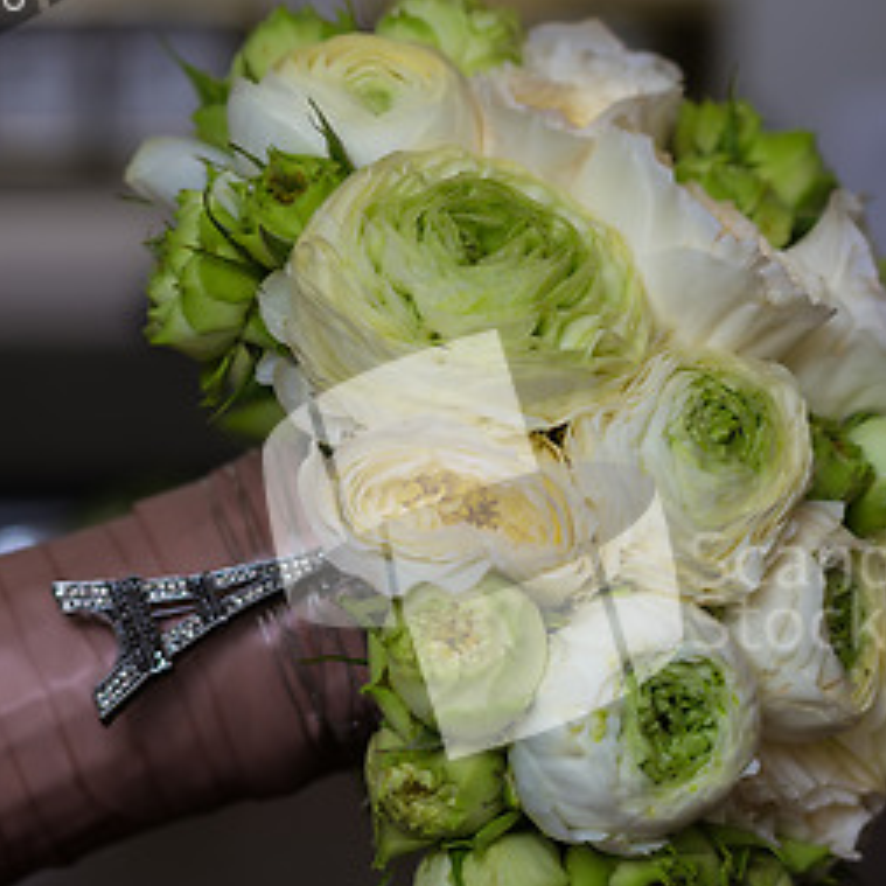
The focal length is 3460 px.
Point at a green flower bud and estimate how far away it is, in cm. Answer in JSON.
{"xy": [467, 660], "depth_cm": 62.9}
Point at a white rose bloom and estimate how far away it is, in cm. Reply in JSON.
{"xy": [464, 281], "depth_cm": 63.5}
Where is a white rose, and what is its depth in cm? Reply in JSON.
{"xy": [670, 236], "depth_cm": 65.8}
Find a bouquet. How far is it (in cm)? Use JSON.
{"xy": [576, 467], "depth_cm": 64.5}
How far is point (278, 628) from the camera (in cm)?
67.3
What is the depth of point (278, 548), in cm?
66.9
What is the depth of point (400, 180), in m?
0.646
